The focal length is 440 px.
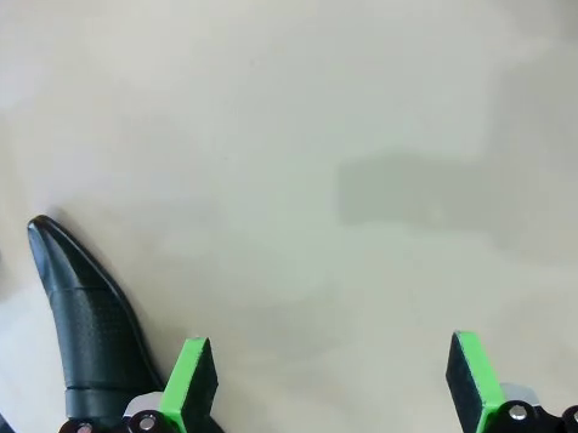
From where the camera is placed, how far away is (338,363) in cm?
27.8

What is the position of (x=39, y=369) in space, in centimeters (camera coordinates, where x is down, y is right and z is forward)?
(20.0, -33.6, 49.5)

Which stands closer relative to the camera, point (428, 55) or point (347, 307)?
point (428, 55)

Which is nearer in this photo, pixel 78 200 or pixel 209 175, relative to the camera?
pixel 209 175

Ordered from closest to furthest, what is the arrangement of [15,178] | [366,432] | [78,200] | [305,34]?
[305,34], [366,432], [78,200], [15,178]

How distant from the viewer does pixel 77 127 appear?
301mm

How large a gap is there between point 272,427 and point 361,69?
28.1 cm

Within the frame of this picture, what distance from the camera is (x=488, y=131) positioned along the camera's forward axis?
190 millimetres

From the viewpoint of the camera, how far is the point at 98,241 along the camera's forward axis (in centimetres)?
33.4

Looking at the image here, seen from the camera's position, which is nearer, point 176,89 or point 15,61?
point 176,89

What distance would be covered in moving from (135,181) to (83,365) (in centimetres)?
15.0

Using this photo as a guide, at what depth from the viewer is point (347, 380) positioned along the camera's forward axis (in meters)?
0.28

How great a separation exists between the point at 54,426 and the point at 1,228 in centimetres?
35.7

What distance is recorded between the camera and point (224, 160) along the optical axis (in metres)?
0.26

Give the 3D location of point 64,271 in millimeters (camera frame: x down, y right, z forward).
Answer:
(42, -178, 316)

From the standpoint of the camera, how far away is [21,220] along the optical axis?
0.38 m

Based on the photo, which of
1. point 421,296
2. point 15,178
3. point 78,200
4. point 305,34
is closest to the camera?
point 305,34

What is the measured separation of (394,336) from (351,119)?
0.13 meters

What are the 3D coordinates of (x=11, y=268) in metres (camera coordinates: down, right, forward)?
(0.057, -0.314, 0.425)

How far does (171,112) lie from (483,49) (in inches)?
7.15

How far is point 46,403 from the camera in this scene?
53.4cm

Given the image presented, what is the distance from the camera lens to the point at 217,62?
23.6 centimetres

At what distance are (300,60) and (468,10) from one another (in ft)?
0.29
